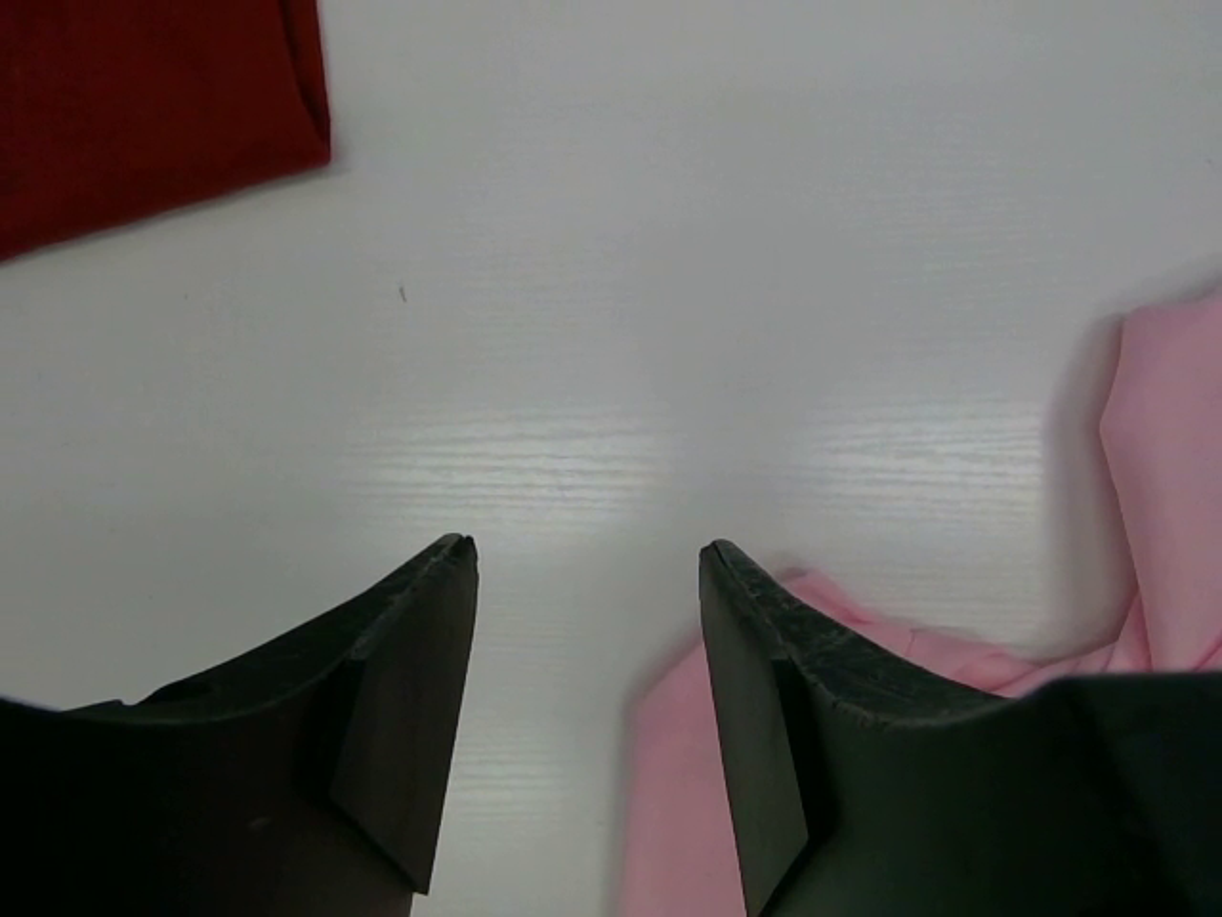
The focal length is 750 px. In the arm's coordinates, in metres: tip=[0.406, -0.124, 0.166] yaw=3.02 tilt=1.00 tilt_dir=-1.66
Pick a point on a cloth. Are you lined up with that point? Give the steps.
Cloth: at (1159, 428)
Going straight down, the gripper lands at: (618, 550)
Error right in the image ≈ 0.204 m
Error up in the image ≈ 0.044 m
Image right, in the arm's axes = (cos(yaw), sin(yaw)) = (cos(3.02), sin(3.02)) = (-0.993, 0.121)
Image up, in the arm's axes = (-sin(yaw), cos(yaw)) = (-0.121, -0.993)
Move = error right × image right + error up × image up = 0.204 × (-0.993, 0.121) + 0.044 × (-0.121, -0.993) = (-0.208, -0.019) m
Target = tip + move = (0.406, -0.124) + (-0.208, -0.019) = (0.198, -0.143) m
Distance to move = √((-0.208)² + (-0.019)²) = 0.209 m
Lined up (within 0.02 m)? 0.209 ≥ 0.02, so no
